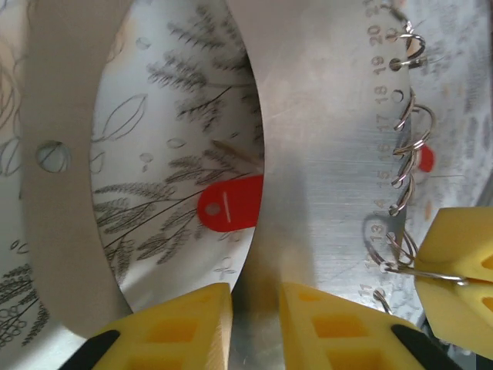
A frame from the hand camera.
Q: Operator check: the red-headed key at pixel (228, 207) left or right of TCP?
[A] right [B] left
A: [B]
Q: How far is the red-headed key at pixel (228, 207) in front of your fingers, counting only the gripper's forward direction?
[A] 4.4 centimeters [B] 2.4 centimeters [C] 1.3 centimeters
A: [A]
